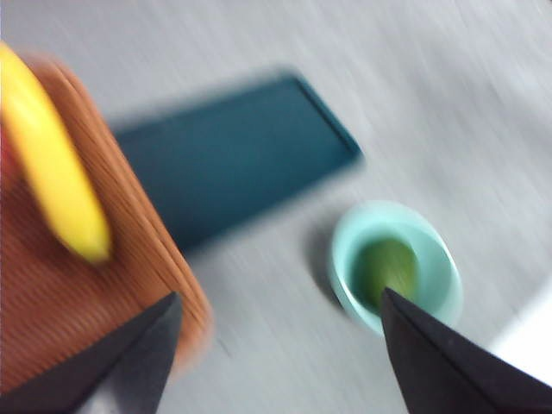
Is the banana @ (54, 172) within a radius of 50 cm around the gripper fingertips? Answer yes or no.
yes

